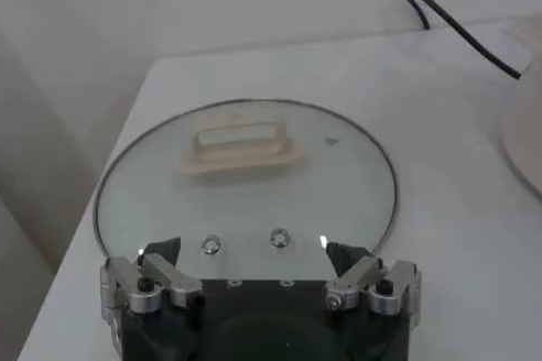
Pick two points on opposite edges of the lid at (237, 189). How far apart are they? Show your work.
Physical span ~ 27.8 cm
Edges: (98, 189), (396, 189)
Apparent span = 396 - 98 = 298 px
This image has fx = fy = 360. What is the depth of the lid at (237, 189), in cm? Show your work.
Distance = focal length * physical span / apparent span = 360 * 27.8 / 298 = 33.6 cm
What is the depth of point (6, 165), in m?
0.74
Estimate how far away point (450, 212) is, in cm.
29.6
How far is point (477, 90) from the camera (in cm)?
43.0
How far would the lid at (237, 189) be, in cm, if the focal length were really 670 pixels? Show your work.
Distance = focal length * physical span / apparent span = 670 * 27.8 / 298 = 62.5 cm
